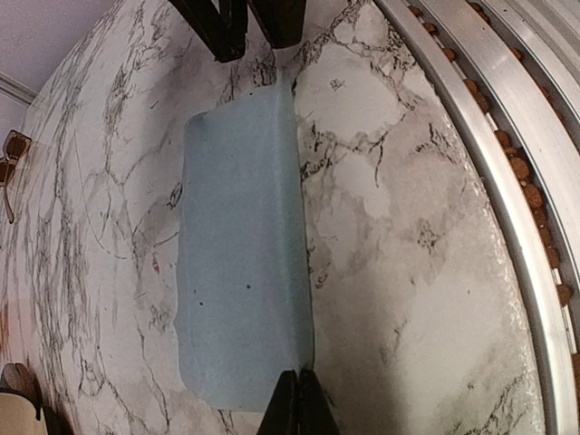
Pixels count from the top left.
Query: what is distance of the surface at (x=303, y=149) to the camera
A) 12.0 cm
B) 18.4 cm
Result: A
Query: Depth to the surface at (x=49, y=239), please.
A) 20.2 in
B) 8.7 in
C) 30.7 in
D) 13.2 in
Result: B
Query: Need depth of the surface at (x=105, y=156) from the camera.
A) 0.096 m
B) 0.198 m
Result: B
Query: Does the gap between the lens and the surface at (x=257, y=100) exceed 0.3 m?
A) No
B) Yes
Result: A
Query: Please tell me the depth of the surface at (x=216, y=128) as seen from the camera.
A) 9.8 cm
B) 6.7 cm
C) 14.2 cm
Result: C
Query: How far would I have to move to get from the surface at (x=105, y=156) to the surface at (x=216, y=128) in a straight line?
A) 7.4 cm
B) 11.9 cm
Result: B
